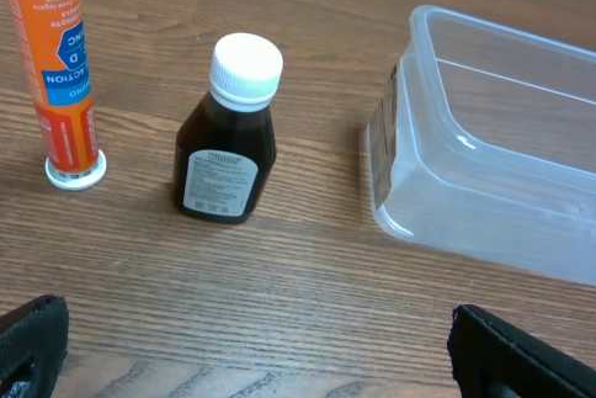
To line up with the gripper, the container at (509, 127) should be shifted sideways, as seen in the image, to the left.
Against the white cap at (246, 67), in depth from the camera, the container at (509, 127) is farther.
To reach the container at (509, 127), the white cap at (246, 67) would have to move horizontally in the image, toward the right.
